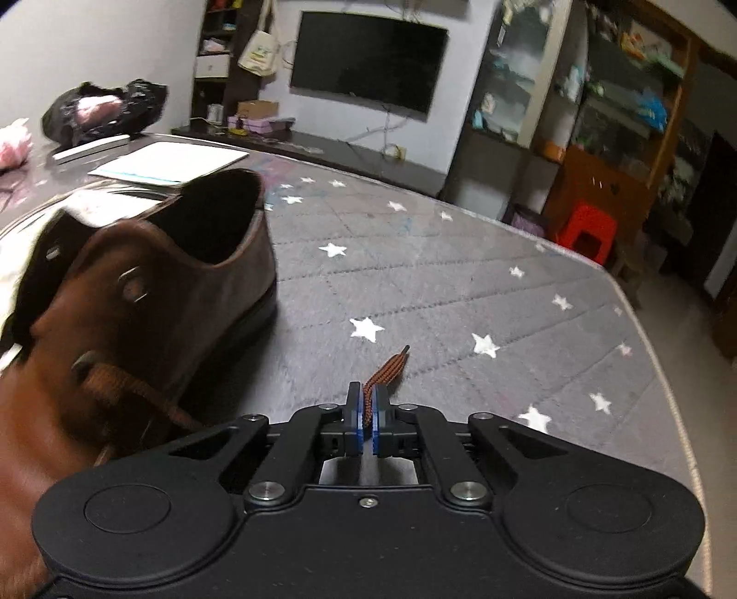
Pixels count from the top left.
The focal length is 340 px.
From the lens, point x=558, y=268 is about 38cm away.
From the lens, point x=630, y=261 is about 160cm away.
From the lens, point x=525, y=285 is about 32cm away.
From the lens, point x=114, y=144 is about 44cm away.
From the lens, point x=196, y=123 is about 212cm away.
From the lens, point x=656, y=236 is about 247cm away.
